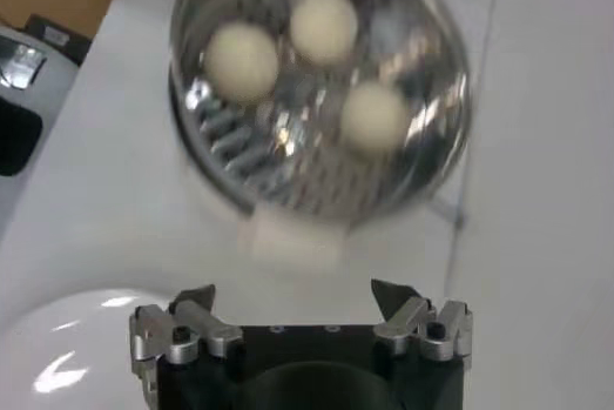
Tell me how wide the cream-white round bun located at (242,65) is. Report lengths in centimetres. 7.2 cm
Tell me how wide the small round cream-white steamed baozi located at (375,118) is. Report lengths in centimetres. 7.3 cm
